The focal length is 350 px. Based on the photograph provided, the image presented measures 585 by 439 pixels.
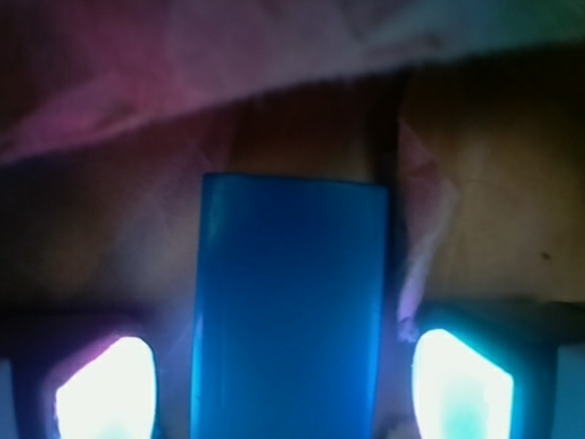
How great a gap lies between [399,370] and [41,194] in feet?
0.318

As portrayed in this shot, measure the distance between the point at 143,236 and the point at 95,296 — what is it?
19mm

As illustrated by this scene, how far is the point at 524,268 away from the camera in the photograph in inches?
3.42

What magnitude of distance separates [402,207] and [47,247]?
8.7 cm

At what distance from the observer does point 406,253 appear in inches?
3.32

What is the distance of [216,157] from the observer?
0.265 ft

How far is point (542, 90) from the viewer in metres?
0.086

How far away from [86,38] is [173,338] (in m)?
0.077

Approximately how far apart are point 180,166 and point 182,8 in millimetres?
39

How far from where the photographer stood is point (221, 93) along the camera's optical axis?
0.081m

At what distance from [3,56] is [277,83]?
7.1 cm

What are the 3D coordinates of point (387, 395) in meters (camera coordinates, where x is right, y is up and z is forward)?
(0.023, -0.043, 0.084)

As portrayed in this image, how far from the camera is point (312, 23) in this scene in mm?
82

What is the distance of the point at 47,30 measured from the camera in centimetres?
7.8

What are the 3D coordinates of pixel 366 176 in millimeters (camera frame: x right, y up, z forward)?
(18, 10, 83)

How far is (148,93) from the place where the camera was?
0.079 metres

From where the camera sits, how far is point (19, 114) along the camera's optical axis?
0.253 feet

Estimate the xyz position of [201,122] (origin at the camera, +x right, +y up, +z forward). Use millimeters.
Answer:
(-22, 23, 80)
